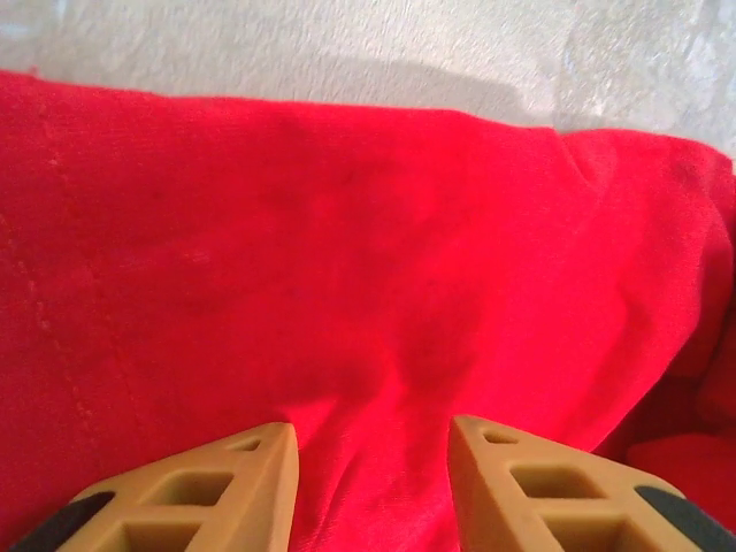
Prompt: How much further along its pointing direction must the tool tip go to reach the level of the red cloth located at [361, 275]?
A. 1.3 centimetres B. 2.6 centimetres
Response: A.

Prompt: To point the jaws dead-on at the red cloth located at [361, 275], how much should they move horizontally and vertically in the tool frame?
A. left 0.1 centimetres, up 3.1 centimetres B. left 0.1 centimetres, down 3.1 centimetres
Response: A.

